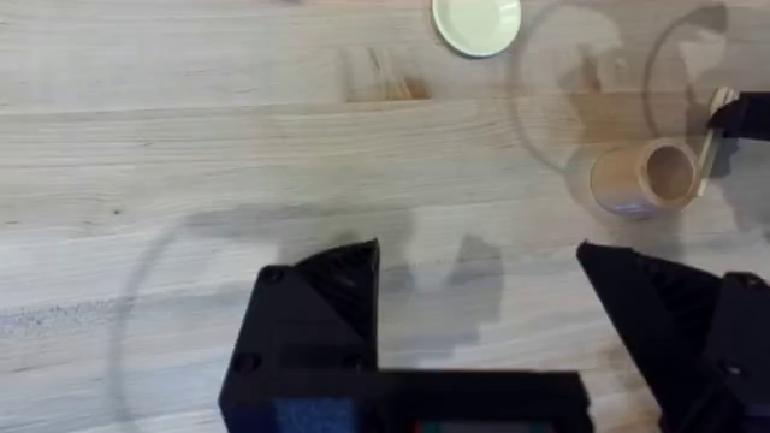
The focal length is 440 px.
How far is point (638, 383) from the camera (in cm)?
40.2
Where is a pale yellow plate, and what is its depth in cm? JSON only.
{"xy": [477, 22], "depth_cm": 37.9}
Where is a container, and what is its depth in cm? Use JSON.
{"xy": [644, 178], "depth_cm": 34.6}
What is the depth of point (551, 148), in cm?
39.4
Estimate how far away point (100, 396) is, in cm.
31.6
